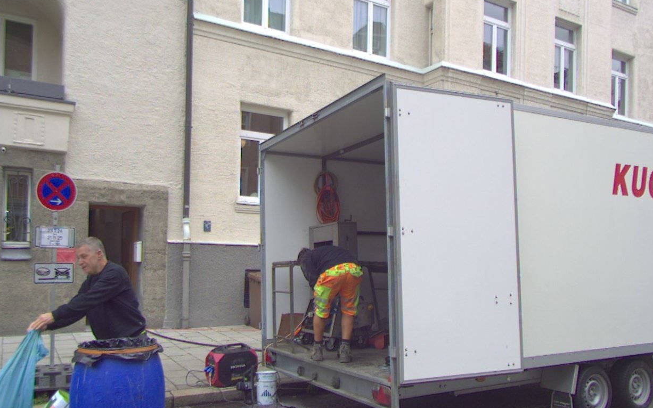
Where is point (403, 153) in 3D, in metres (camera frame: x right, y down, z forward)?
(0.60, -0.37, 4.21)

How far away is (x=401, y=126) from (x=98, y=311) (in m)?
2.73

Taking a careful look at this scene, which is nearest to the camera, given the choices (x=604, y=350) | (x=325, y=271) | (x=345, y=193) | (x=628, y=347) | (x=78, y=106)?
(x=325, y=271)

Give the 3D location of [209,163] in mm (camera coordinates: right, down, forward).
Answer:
(-2333, -771, 10400)

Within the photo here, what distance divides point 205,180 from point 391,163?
686 cm

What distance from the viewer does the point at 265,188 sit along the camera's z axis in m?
6.37

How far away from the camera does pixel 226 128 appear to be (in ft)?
35.1

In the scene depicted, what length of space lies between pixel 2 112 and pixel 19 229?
6.24 ft

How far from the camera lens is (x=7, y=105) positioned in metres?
8.39

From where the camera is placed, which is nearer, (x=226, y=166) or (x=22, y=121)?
(x=22, y=121)

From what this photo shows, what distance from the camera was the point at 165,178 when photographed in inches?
391

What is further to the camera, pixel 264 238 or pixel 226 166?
pixel 226 166

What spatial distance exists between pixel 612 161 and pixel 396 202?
288 centimetres

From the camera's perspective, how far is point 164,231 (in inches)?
386

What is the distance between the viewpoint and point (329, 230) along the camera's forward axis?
20.9 feet

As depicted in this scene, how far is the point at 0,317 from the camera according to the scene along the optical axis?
323 inches

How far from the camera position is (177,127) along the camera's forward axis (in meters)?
10.1

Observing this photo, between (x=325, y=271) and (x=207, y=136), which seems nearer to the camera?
(x=325, y=271)

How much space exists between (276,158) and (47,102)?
4.82m

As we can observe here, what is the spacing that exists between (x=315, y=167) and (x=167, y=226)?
4.35 metres

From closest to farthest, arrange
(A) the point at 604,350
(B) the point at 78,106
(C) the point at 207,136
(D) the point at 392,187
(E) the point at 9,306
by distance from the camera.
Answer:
(D) the point at 392,187
(A) the point at 604,350
(E) the point at 9,306
(B) the point at 78,106
(C) the point at 207,136

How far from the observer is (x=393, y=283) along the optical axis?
403 centimetres

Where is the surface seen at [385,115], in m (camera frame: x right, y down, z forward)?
(0.45, -0.65, 4.16)
